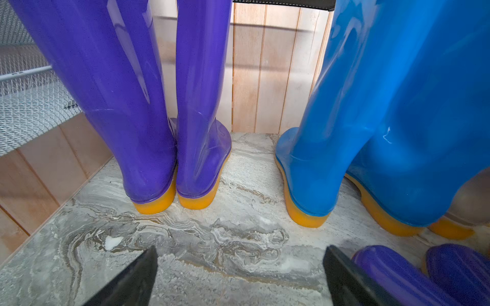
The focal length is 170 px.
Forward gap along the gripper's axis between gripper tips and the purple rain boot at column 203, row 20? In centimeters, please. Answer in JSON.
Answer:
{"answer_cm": 9.3}
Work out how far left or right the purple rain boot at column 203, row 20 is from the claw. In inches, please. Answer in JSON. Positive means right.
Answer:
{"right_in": -1.1}
